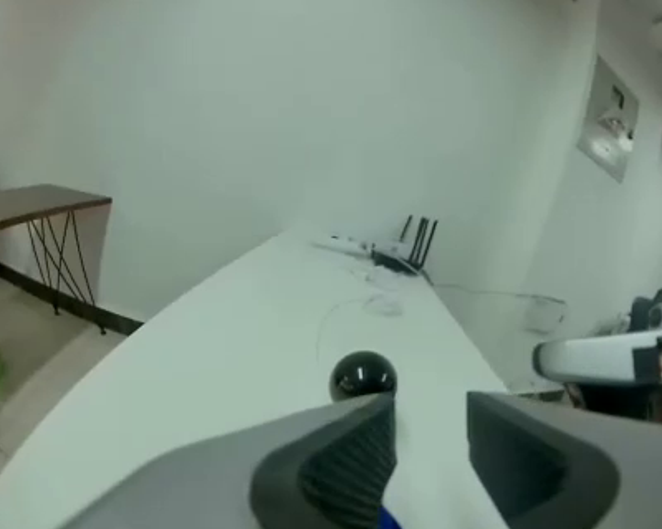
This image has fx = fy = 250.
Prompt: Camera distance of the spot at <302, 409>?
(1) 27.1cm
(2) 46.2cm
Response: (1) 27.1cm

Prompt: What depth would a depth sensor at the camera report for the spot at <508, 356>?
(1) 103.3cm
(2) 196.6cm
(3) 54.2cm
(4) 374.4cm
Response: (1) 103.3cm

Prompt: How far does the camera sit from the spot at <340, 58>?
(1) 91.4cm
(2) 44.6cm
Response: (1) 91.4cm

Prompt: Tell me the distance from the viewpoint to the spot at <378, 179>.
(1) 69.4cm
(2) 104.9cm
(3) 158.5cm
Response: (2) 104.9cm

Prompt: I need to know which is nearer the camera, the spot at <628, 164> or the spot at <311, 394>.
(1) the spot at <628, 164>
(2) the spot at <311, 394>
Response: (2) the spot at <311, 394>

Prompt: In this picture, how far from the camera is the spot at <626, 235>?
(1) 78.1cm
(2) 47.0cm
Response: (1) 78.1cm

Prompt: How far are the spot at <508, 356> and the spot at <302, 409> from each other?
(1) 219.9cm
(2) 126.5cm
Response: (2) 126.5cm

Prompt: Could you work out the distance between the spot at <378, 179> and the spot at <340, 58>?
(1) 55.3cm
(2) 107.7cm
Response: (1) 55.3cm

